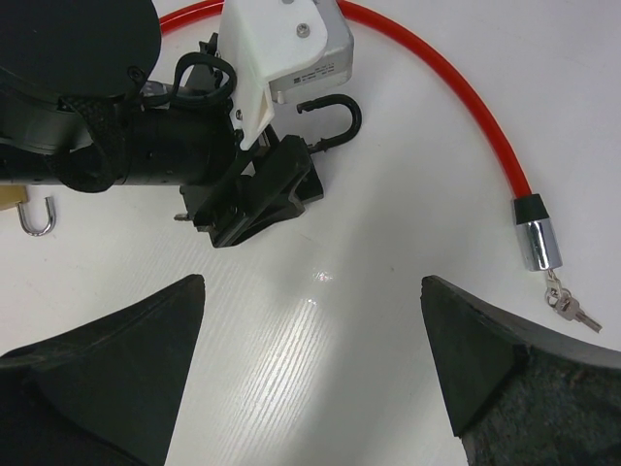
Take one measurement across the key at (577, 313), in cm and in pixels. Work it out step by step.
Actual size ≈ 3.9 cm
Edge pixels: (559, 301), (600, 330)
Size in the image = √((600 − 559)² + (330 − 301)²) = 50 px
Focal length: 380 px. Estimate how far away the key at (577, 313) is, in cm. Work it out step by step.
Distance = focal length × actual size / size in the image = 380 × 3.9 / 50 = 29.6 cm
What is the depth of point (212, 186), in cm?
22.6
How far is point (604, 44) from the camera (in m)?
0.323
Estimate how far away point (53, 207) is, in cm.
34.8
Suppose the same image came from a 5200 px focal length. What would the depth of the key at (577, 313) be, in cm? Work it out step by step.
Distance = focal length × actual size / size in the image = 5200 × 3.9 / 50 = 405.6 cm
